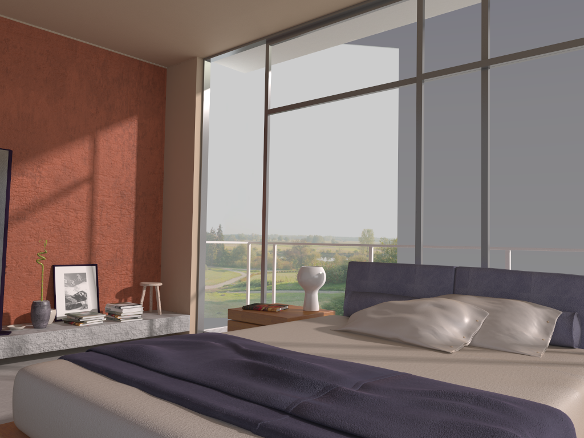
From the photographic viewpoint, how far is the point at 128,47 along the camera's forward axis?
215 inches

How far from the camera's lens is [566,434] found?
156 cm

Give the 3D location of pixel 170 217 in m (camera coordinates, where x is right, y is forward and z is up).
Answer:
(-1.41, 5.88, 0.02)

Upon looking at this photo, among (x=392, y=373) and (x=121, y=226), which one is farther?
(x=121, y=226)

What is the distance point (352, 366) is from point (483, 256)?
191cm

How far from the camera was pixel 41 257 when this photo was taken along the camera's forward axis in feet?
15.1

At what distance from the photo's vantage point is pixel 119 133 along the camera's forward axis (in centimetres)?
560

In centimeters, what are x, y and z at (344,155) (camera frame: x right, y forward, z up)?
(242, 2345, 292)

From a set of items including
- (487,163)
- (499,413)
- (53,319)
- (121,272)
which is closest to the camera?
(499,413)

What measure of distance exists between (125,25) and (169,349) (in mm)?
3736

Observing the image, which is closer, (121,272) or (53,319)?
(53,319)

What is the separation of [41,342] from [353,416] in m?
3.78

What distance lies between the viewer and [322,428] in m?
1.41

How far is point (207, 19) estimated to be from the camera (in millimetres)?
4724

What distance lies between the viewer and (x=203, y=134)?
571 cm

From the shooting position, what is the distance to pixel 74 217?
5.20 metres

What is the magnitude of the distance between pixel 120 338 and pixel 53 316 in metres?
0.65

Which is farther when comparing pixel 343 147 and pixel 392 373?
pixel 343 147

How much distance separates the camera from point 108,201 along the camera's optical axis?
5.49m

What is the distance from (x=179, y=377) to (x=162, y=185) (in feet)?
14.4

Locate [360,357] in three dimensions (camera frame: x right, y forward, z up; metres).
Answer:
(0.32, 2.35, -0.64)

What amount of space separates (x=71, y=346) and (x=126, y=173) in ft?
6.52

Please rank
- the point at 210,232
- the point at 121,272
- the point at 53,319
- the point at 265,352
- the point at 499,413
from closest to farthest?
the point at 499,413 < the point at 265,352 < the point at 53,319 < the point at 121,272 < the point at 210,232
